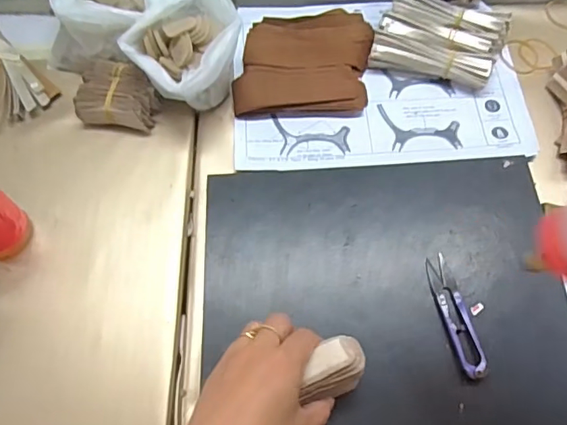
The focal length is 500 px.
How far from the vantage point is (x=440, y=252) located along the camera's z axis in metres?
0.428

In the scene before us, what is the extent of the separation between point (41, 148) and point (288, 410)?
36.4cm

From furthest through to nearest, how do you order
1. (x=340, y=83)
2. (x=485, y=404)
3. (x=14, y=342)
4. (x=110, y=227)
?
(x=340, y=83) → (x=110, y=227) → (x=14, y=342) → (x=485, y=404)

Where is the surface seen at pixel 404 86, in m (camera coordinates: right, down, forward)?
(0.128, -0.134, 0.533)

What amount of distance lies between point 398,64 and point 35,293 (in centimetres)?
42.4

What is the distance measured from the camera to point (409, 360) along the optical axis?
39.3 cm

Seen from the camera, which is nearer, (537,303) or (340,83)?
(537,303)

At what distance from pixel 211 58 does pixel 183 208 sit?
0.466 feet

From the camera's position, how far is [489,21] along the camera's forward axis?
1.744 feet

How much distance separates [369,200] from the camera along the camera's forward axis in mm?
453

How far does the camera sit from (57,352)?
0.421m

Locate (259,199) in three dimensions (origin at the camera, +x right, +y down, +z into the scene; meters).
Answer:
(-0.022, -0.012, 0.457)

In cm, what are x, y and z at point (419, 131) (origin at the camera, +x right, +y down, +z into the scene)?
(13.8, -8.3, 51.0)

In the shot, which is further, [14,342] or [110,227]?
[110,227]

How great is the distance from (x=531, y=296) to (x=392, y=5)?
1.110 ft

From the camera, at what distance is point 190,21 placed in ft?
1.626

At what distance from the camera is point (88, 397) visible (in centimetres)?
40.6

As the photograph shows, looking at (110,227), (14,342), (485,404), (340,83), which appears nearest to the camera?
(485,404)

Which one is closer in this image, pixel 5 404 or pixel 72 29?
pixel 5 404

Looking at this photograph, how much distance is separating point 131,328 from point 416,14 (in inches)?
17.02

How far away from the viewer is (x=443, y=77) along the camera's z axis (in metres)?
0.529

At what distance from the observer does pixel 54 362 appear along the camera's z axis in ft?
1.369

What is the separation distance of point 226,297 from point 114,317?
10.2 centimetres
